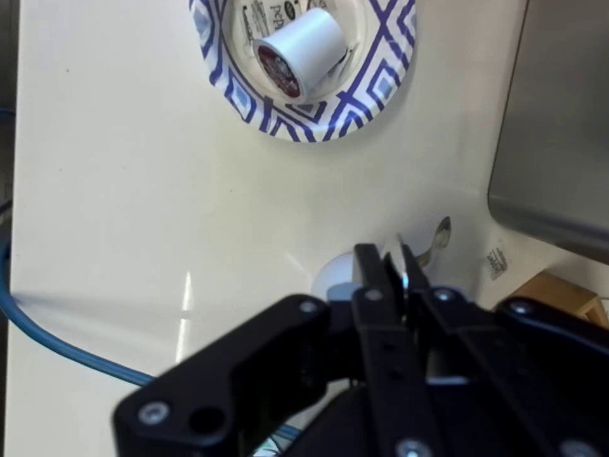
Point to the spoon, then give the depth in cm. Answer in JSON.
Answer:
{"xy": [441, 234], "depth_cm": 41.2}

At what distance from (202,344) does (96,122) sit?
0.602 feet

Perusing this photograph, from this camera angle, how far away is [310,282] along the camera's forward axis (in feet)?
1.259

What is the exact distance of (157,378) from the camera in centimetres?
9.4

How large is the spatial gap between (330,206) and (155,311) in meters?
0.157

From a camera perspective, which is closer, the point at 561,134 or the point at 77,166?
the point at 77,166

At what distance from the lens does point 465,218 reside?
0.415m

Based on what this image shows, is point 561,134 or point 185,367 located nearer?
point 185,367

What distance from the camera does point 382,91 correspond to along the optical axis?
1.062 ft

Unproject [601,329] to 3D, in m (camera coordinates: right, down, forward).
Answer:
(0.071, 0.024, 0.114)

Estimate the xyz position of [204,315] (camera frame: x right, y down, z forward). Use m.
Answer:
(-0.078, 0.068, 0.363)

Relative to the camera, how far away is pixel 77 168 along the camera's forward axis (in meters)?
0.309

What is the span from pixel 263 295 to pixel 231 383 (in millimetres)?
283

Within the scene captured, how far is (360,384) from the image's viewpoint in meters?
0.090

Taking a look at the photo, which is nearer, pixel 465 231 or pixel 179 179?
pixel 179 179

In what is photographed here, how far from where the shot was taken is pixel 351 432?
8.2 centimetres

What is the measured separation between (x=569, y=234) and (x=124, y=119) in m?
0.323

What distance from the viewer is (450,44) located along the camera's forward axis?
1.212ft
